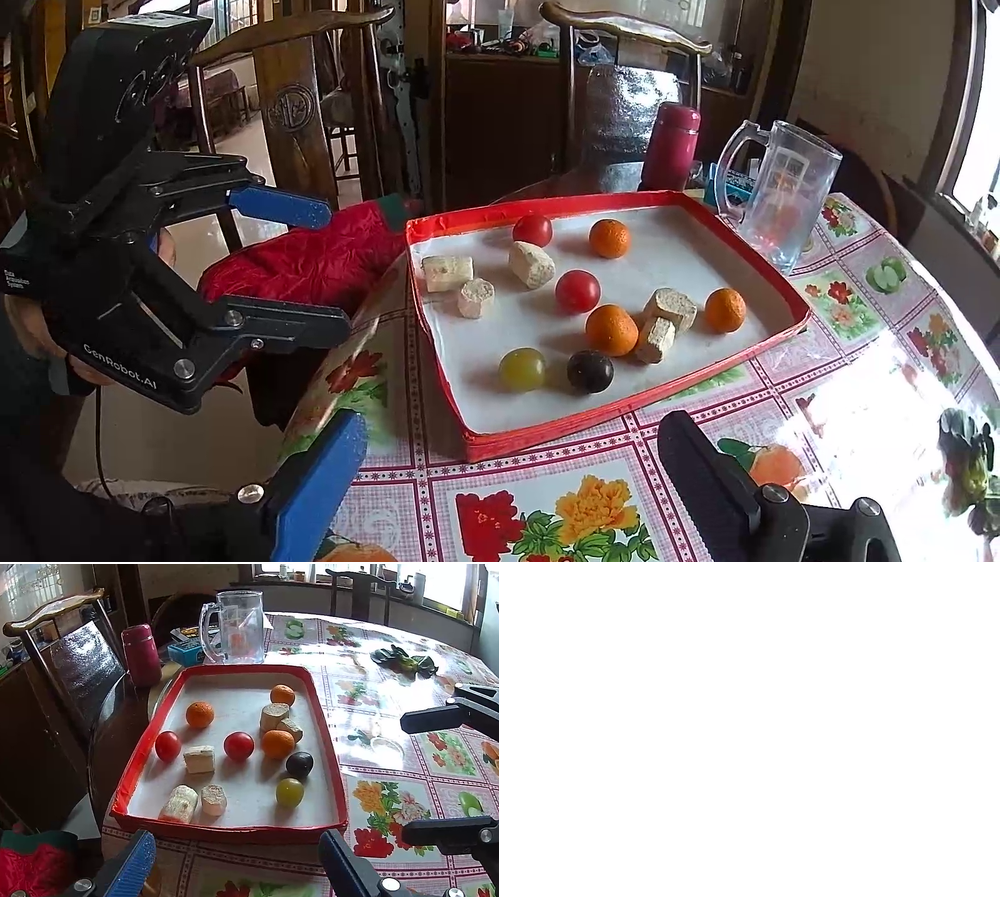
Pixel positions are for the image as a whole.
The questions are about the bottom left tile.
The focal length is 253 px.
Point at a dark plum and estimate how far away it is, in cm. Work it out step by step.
Pixel: (299, 765)
Edges: (288, 757), (310, 772)
Size in pixels = sqrt((310 - 288)^2 + (772 - 757)^2) = 27 px
True size ≈ 2.6 cm
Depth = focal length * true size / size in pixels = 253 * 2.6 / 27 = 24.4 cm
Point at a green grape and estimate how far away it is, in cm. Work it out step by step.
Pixel: (289, 792)
Edges: (289, 778), (289, 808)
Size in pixels = 808 - 778 = 30 px
True size ≈ 2.7 cm
Depth = focal length * true size / size in pixels = 253 * 2.7 / 30 = 22.8 cm
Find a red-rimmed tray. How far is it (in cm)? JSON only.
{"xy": [310, 725], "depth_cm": 31.8}
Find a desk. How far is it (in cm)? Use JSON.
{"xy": [384, 758], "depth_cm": 26.8}
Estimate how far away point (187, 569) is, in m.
1.400
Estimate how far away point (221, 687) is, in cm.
39.9
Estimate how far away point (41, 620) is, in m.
0.437
